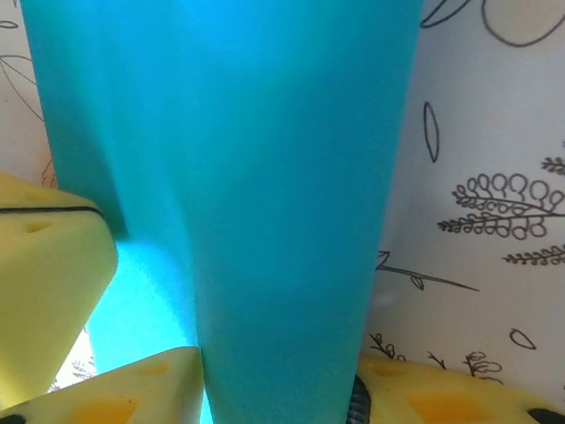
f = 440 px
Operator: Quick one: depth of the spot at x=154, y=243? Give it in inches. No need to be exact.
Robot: The spot at x=154, y=243 sits about 4 in away.
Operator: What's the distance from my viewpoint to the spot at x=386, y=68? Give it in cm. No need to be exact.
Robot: Approximately 5 cm.
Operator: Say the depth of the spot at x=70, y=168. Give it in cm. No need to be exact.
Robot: Depth: 10 cm.
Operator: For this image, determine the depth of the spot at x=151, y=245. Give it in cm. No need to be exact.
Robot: 10 cm, roughly.
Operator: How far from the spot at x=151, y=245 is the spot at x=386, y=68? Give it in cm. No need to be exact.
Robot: Estimated: 7 cm.
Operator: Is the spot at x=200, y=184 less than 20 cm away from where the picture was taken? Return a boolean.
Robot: True
